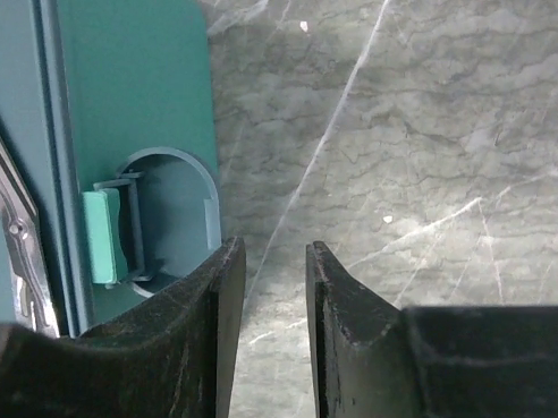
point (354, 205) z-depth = 0.234 m
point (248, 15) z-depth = 0.228 m
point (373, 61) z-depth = 0.219 m
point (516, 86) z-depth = 0.206 m
